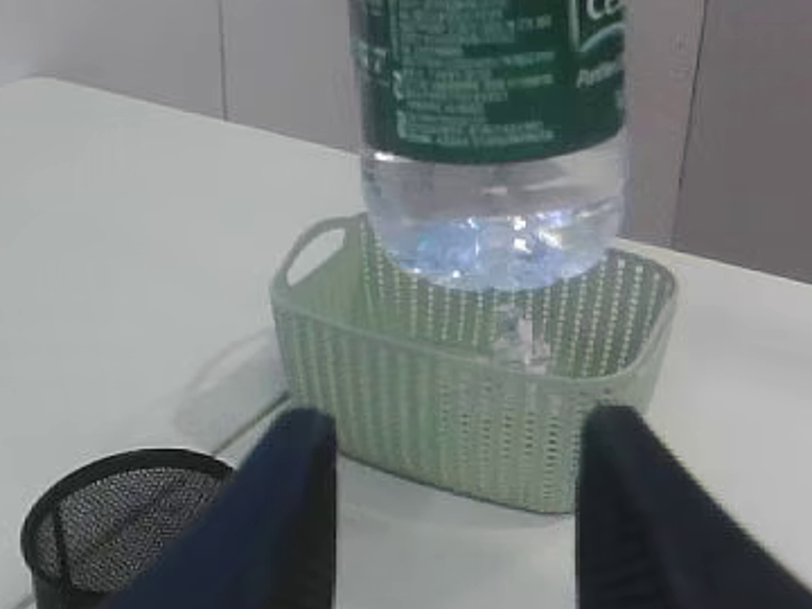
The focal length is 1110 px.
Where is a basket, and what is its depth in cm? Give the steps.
Position in the image: (386, 350)
Edges: (280, 342), (649, 390)
Apparent span = √((649 − 280)² + (390 − 342)²) = 372 px
True span ≈ 19.4 cm
Distance from the camera = focal length × true span / apparent span = 1110 × 19.4 / 372 = 57.9 cm
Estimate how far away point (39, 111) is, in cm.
109.5
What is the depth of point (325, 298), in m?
0.643
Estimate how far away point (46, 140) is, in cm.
102.3
